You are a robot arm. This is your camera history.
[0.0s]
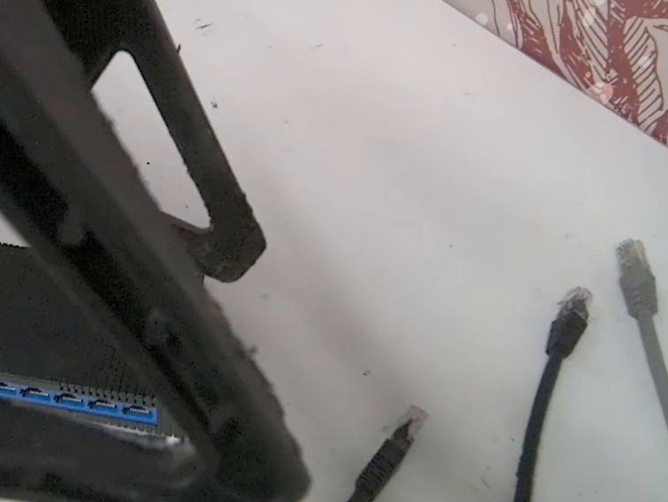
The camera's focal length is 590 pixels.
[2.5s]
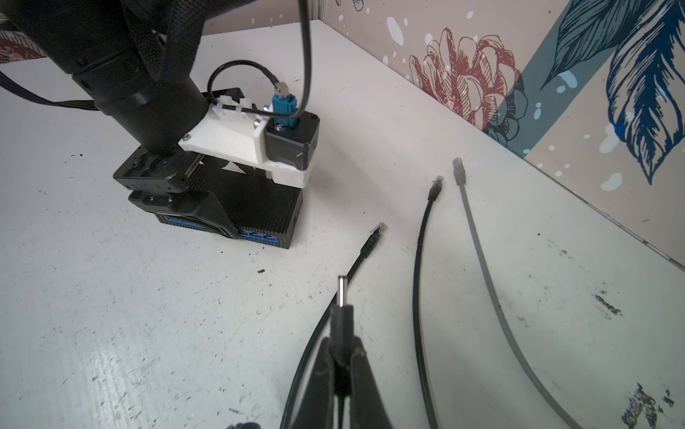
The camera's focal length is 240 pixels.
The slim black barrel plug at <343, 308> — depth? 8.1 cm.
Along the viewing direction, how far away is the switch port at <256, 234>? 24.8 cm.
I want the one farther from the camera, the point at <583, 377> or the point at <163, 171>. The point at <583, 377>.
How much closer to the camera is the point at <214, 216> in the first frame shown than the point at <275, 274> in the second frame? 8.9 cm.
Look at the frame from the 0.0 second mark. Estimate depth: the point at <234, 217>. 15.4 cm.
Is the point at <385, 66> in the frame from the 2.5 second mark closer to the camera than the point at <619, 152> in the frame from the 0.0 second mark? No.
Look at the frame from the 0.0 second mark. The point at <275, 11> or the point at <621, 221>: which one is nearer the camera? The point at <621, 221>.
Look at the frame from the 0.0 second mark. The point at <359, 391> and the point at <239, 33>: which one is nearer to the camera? The point at <359, 391>.
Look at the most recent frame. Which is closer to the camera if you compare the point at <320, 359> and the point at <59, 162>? The point at <320, 359>.
